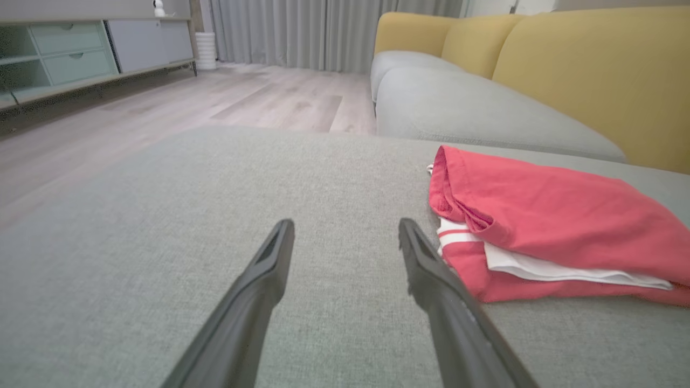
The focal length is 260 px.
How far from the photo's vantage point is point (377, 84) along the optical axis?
1686 mm

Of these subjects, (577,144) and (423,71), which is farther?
(423,71)

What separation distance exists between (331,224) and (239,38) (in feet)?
12.728

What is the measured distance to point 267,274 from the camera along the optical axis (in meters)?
0.078

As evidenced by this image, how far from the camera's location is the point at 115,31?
1.563m

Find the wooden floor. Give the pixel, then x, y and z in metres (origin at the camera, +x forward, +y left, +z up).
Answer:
[242, 103], at (1.825, 0.712, 0.718)

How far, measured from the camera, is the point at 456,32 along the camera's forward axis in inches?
80.79

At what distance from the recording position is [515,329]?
161mm

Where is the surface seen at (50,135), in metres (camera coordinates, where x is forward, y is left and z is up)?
(1.189, 1.410, 0.341)

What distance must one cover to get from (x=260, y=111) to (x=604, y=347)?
182.7 cm

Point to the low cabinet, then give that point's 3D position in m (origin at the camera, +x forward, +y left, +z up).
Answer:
(65,54), at (1.309, 1.492, 0.816)

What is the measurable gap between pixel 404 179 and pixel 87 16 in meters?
2.148

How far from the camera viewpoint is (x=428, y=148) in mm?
380

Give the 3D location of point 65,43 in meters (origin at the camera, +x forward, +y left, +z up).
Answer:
(1.299, 1.487, 0.867)

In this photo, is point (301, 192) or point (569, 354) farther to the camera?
point (301, 192)

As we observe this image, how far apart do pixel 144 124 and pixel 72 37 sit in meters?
0.637

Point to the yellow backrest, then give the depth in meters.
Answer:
[593, 64], 0.778 meters

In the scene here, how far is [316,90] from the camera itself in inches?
91.94

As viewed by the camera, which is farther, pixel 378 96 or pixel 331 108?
pixel 331 108

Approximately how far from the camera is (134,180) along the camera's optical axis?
0.272 metres
